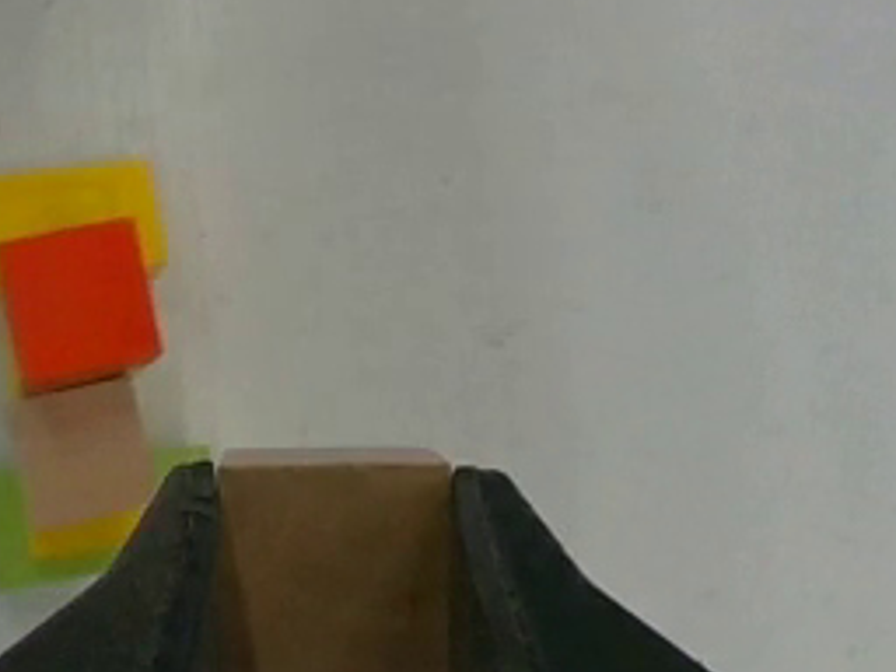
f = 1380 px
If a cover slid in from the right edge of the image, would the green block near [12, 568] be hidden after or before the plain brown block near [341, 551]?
After

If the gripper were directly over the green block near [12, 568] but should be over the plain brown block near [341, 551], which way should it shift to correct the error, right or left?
Right

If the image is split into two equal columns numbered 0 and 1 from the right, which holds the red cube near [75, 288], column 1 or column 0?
Column 1

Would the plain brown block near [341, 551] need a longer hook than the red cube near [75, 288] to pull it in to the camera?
No

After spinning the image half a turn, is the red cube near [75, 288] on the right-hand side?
Yes

